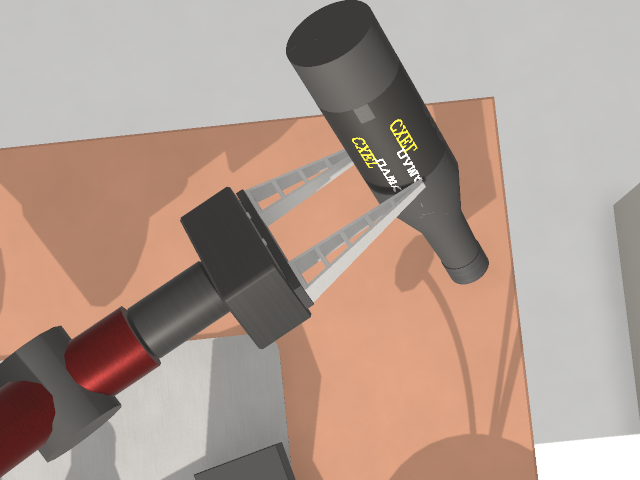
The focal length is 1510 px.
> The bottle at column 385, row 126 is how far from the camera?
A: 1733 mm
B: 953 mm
B
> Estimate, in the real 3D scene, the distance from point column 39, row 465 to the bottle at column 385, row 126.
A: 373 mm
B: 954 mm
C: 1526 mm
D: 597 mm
A
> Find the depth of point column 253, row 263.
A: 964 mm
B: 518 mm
A
